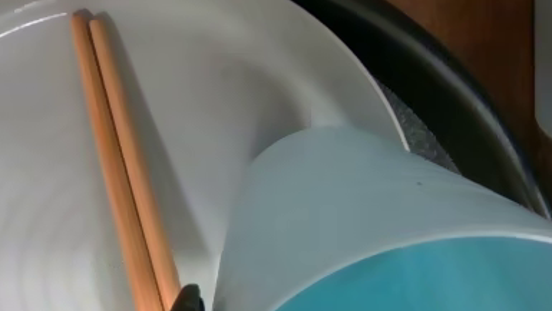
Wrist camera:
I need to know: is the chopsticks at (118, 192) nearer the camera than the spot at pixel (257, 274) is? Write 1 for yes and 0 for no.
0
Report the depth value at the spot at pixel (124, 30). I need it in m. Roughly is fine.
0.13 m
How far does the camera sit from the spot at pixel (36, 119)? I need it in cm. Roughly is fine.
13 cm
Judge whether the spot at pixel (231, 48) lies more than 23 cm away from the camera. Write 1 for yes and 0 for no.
0
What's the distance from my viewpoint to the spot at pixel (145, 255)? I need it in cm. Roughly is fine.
14 cm
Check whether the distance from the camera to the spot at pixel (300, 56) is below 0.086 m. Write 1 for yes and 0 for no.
0
